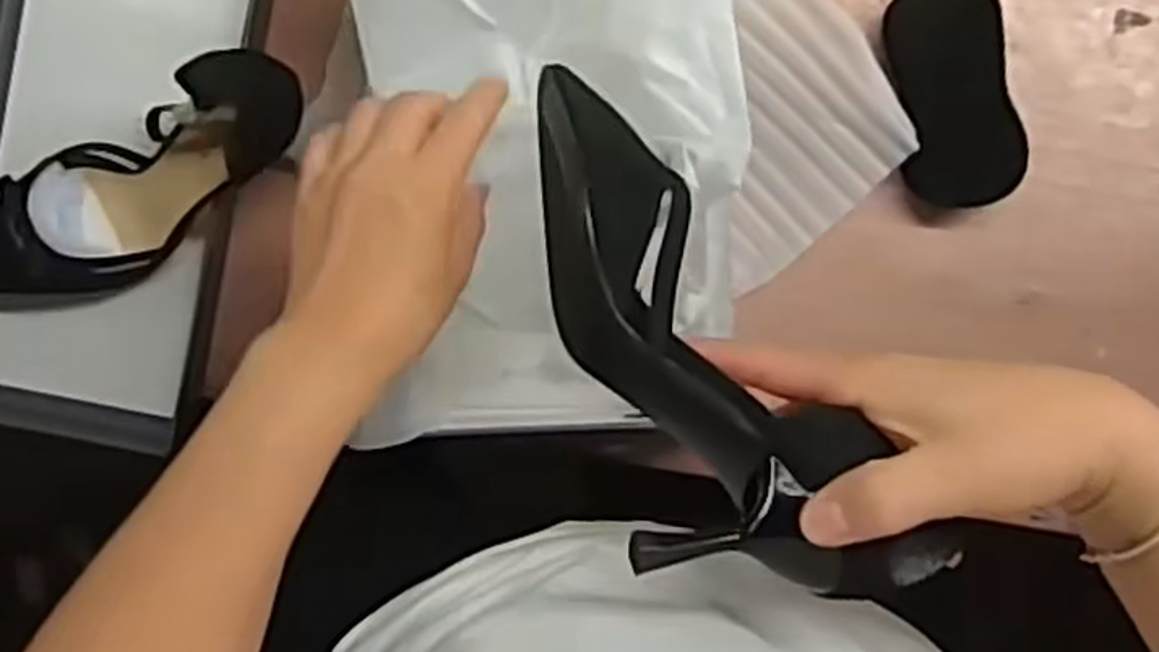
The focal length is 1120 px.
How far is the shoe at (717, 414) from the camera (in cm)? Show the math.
Edges: (543, 67), (941, 571)
Actual size across the line of sight ≈ 24.1 cm
Size in pixels = √((941 − 543)² + (571 − 67)²) = 642 px
Depth = focal length × actual size / size in pixels = 1120 × 24.1 / 642 = 42.0 cm
